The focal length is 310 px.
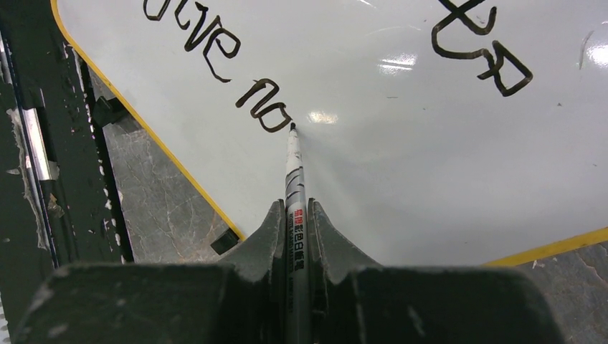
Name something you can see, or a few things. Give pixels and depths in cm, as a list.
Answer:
- marker (292,160): 15.0 cm

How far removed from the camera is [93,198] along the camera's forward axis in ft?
0.951

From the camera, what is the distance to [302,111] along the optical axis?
184 millimetres

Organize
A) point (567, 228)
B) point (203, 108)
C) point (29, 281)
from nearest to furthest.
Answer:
1. point (567, 228)
2. point (203, 108)
3. point (29, 281)

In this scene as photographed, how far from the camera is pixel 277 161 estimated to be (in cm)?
20.9

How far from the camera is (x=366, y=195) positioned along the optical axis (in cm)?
18.7

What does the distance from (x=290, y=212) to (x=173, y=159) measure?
0.174 metres

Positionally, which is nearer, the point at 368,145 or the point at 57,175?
the point at 368,145

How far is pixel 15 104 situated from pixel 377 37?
0.335m

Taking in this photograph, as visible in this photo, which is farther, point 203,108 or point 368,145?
point 203,108

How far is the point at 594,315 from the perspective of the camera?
0.980 feet

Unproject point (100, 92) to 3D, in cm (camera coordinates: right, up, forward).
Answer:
(-19.3, 7.7, 29.5)

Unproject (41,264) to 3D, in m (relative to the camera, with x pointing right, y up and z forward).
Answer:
(-0.241, -0.085, 0.283)

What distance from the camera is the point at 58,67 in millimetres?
294

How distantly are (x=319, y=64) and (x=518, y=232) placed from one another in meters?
0.134

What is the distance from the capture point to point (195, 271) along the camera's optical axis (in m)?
0.033

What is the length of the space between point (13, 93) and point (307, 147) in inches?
11.61

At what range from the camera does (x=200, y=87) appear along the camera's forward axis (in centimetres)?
21.3
